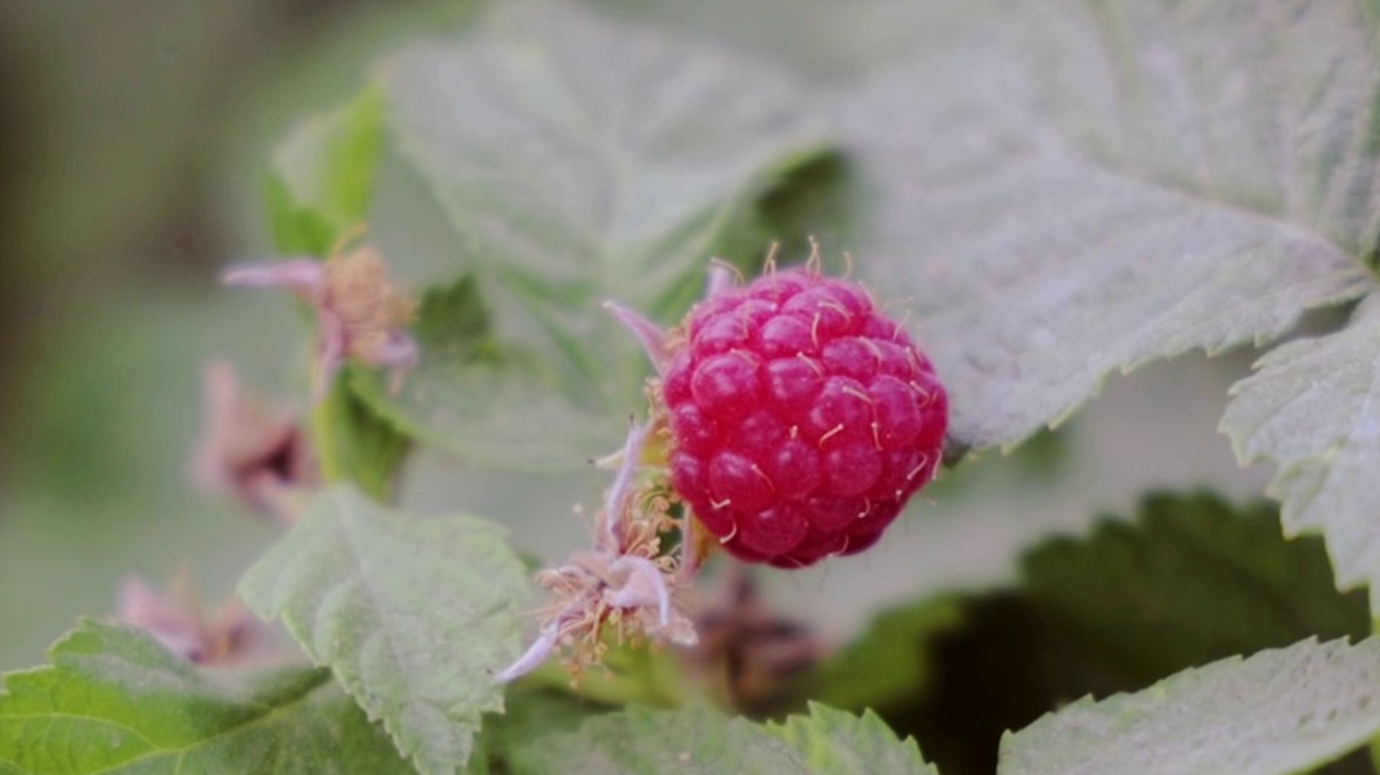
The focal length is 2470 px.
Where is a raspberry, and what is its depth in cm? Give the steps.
Location: (801, 418)
Edges: (777, 271), (817, 561)
Size in pixels = √((817 − 777)² + (561 − 271)²) = 293 px
Actual size ≈ 1.8 cm
Distance from the camera = focal length × actual size ÷ size in pixels = 2470 × 1.8 ÷ 293 = 15.2 cm
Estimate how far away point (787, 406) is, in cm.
15.2
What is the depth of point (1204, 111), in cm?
17.6
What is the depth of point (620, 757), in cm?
15.4
